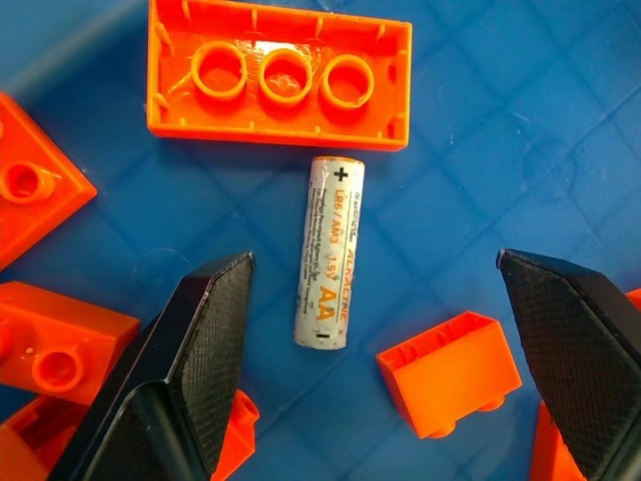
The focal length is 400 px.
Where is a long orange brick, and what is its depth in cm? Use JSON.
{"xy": [279, 74], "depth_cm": 9.8}
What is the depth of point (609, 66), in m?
0.133
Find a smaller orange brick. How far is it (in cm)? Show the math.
Location: (449, 373)
Edge pixels: (430, 329), (471, 412)
Size in the image = sqrt((471 - 430)**2 + (412 - 329)**2) = 93 px
Physical size ~ 2.5 cm
Depth = focal length * physical size / size in the image = 400 * 2.5 / 93 = 10.8 cm
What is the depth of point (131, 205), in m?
0.102
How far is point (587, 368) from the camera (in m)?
0.067
